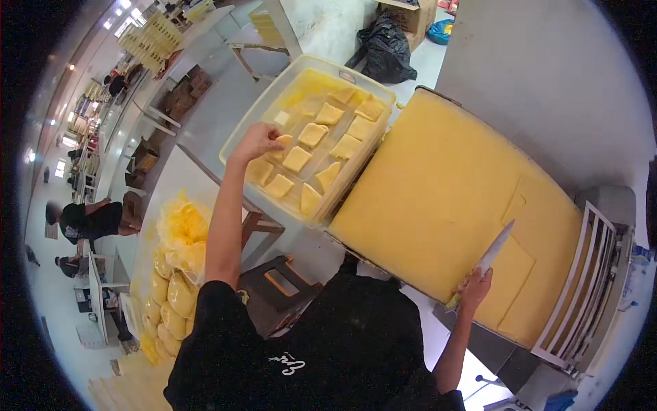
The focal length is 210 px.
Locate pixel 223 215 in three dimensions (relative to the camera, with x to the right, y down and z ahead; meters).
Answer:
(-0.223, 0.016, 0.350)

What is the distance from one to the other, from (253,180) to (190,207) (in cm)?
47.1

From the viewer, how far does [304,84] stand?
51.4cm

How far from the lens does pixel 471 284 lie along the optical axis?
38.9 cm

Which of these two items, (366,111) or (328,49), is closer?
(366,111)

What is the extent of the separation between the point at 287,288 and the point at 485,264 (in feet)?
3.121

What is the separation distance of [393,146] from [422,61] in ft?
5.312

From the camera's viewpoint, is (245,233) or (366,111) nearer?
(366,111)

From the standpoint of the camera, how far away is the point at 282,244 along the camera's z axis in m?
1.445

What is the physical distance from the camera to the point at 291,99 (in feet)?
1.681

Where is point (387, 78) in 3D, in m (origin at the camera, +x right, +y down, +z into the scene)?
(0.365, -1.044, 1.458)

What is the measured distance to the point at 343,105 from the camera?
49.5 cm

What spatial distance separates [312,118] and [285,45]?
954 millimetres

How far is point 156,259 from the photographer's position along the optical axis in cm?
74.5

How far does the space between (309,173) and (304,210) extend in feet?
0.305

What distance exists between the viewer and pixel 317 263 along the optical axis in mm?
1450

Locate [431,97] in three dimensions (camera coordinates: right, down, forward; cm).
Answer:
(26.9, -33.3, 53.5)

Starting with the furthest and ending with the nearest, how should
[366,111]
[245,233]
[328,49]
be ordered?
[328,49] > [245,233] > [366,111]

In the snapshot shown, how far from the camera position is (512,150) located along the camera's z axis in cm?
46.2

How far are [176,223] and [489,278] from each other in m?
1.049

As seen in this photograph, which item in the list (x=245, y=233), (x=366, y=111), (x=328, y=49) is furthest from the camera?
(x=328, y=49)

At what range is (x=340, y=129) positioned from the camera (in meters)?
0.491
